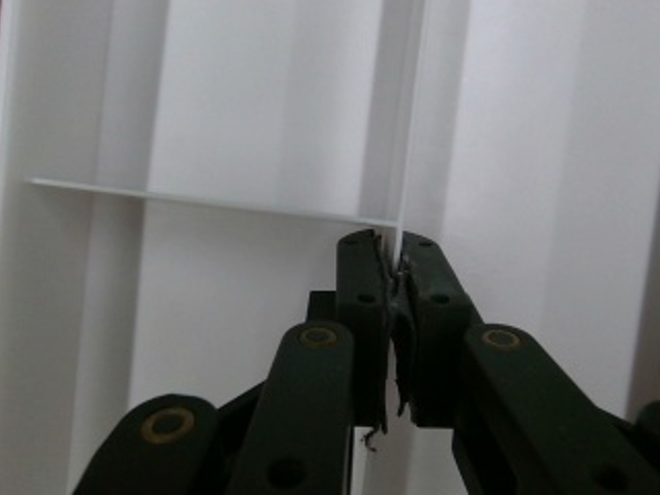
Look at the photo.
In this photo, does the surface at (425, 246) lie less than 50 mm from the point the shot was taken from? no
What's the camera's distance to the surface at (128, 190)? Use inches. 4.3 in
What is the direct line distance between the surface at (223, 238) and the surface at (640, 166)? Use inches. 4.2 in
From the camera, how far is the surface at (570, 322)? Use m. 0.111 m
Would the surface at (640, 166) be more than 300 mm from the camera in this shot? no
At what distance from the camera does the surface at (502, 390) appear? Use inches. 2.2 in
